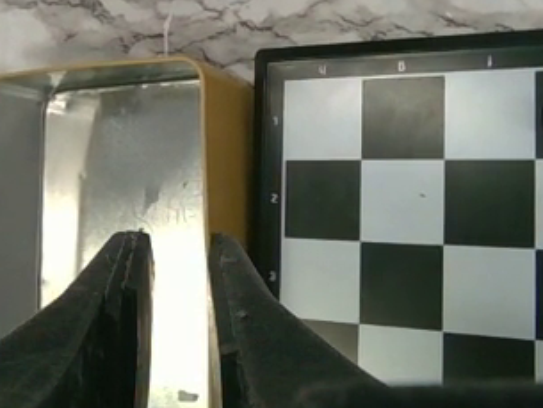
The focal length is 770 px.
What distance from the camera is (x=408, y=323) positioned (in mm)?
298

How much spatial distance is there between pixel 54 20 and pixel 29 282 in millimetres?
133

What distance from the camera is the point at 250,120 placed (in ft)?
1.07

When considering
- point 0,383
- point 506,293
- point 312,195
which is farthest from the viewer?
point 312,195

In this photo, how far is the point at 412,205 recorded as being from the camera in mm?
298

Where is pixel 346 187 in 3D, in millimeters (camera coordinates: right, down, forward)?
(29, -7, 308)

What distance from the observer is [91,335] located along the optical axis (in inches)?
3.63

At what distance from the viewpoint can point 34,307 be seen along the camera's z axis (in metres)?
0.37

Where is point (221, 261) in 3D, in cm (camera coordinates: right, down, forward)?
(-0.8, 0.9, 12.5)

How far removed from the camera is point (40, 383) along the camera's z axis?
0.08 metres

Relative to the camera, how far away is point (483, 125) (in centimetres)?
28.8

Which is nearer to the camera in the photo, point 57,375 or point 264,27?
point 57,375

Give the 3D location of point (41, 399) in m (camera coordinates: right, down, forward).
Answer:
(-0.021, 0.018, 0.071)

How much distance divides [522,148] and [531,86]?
0.02m

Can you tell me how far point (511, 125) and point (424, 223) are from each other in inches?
1.87

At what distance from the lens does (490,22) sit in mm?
304

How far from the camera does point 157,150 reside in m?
0.36

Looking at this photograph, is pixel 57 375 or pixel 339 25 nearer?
pixel 57 375

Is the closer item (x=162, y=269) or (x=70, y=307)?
(x=70, y=307)

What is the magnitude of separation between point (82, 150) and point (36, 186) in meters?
0.03

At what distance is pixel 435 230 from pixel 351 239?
3.2cm

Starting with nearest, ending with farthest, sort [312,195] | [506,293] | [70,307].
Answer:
[70,307] → [506,293] → [312,195]

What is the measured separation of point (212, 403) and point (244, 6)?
0.18 metres
